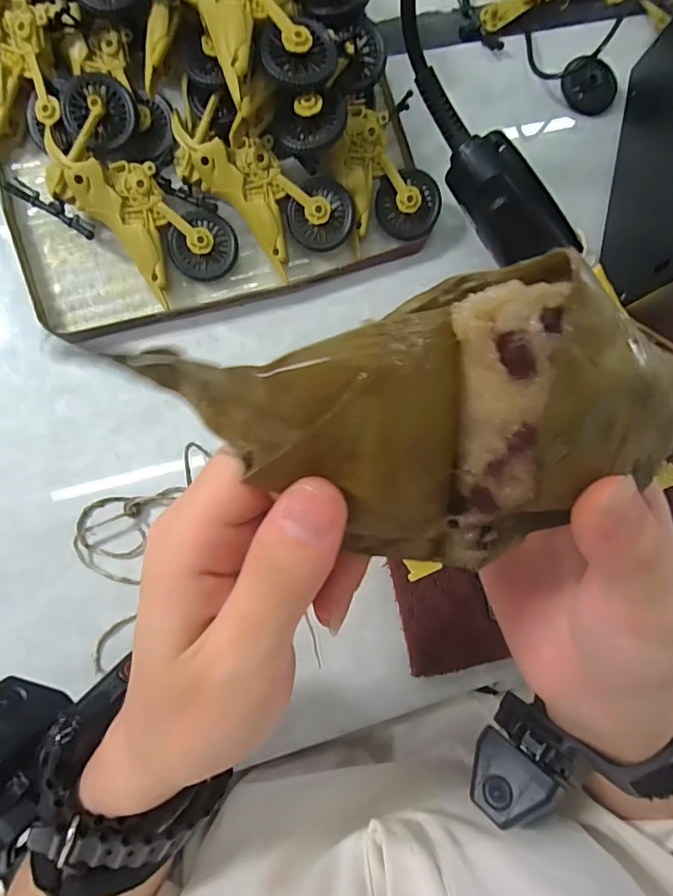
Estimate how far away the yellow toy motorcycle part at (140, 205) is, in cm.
25.7
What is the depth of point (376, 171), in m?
0.260
